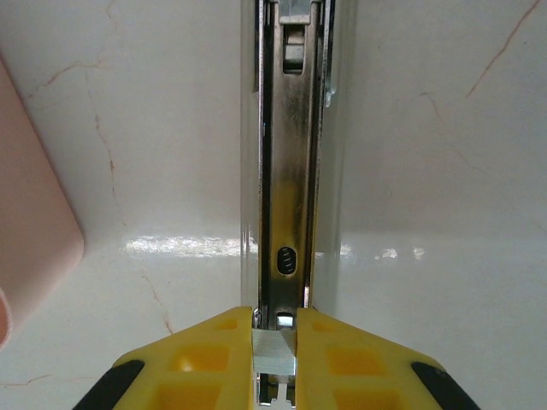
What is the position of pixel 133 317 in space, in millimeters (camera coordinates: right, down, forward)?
(-61, 49, 147)

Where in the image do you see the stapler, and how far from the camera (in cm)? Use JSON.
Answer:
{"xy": [286, 172], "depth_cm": 8.6}

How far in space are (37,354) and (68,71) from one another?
0.14 meters

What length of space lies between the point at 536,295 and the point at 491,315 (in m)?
0.02

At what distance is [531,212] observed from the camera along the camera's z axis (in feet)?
0.36

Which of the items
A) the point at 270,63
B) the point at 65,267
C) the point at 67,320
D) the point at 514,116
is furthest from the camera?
the point at 67,320

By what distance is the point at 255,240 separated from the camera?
125mm

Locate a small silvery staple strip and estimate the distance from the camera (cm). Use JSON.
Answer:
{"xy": [273, 354], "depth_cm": 9.3}

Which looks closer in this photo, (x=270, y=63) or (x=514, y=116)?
(x=270, y=63)

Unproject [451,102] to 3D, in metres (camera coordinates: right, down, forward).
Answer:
(0.054, -0.031, 0.101)

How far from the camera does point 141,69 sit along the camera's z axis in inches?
4.30

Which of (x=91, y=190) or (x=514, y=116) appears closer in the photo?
(x=514, y=116)

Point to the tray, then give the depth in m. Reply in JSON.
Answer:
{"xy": [30, 213], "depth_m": 0.108}

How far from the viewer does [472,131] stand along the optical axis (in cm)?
10.3

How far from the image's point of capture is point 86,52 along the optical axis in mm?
109

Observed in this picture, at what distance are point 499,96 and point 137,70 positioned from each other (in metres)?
0.11

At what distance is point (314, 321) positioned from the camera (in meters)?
0.08

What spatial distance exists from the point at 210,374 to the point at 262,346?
35 mm

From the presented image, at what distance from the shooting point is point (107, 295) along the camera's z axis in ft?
0.47

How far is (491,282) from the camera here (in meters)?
0.12
